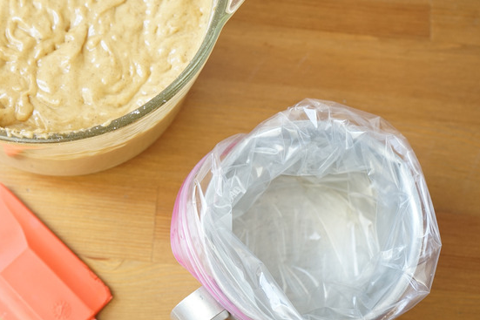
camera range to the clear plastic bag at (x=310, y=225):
455 mm.
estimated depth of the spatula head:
456 mm.
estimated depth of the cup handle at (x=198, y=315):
424 mm.
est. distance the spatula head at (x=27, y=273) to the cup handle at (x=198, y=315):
98 mm.
